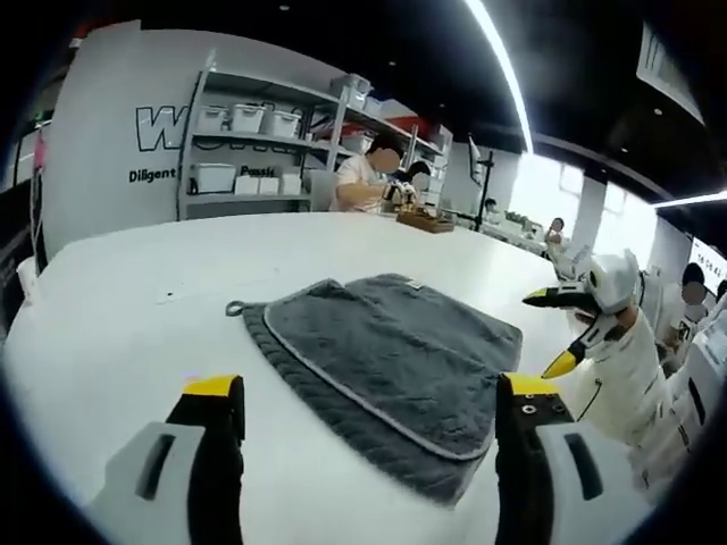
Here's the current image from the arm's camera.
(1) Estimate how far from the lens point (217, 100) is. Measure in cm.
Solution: Looks like 159.2 centimetres.
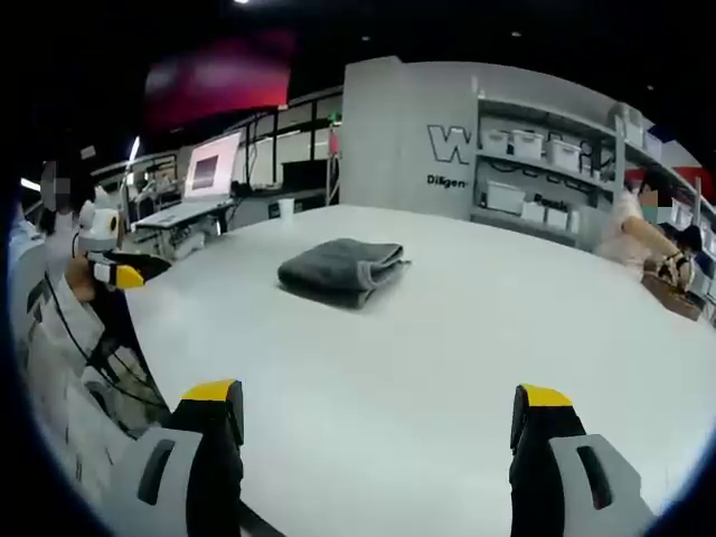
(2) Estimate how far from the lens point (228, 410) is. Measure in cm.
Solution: Looks like 7.5 centimetres.
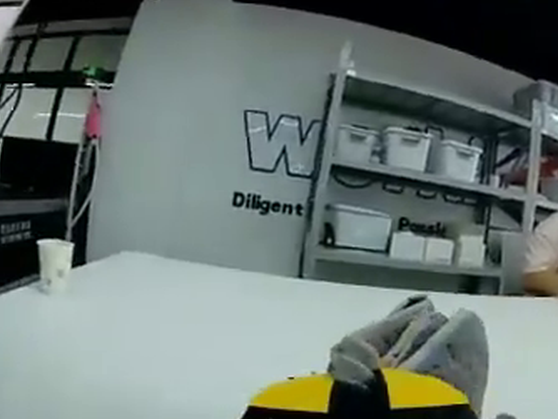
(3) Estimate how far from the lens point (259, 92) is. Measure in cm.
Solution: Looks like 264.8 centimetres.
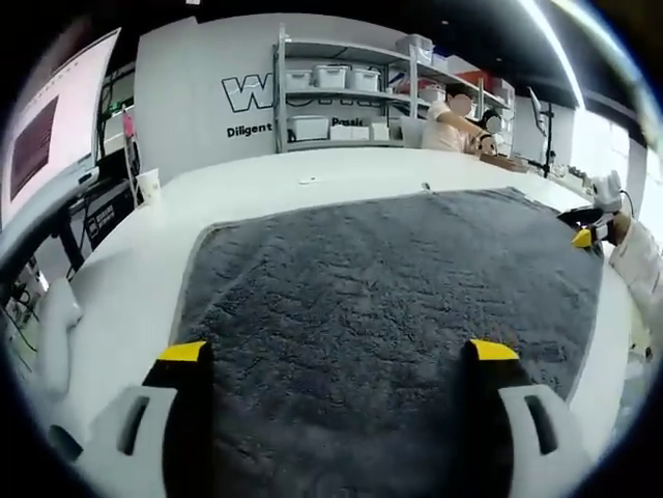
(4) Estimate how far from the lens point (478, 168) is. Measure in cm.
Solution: Looks like 71.2 centimetres.
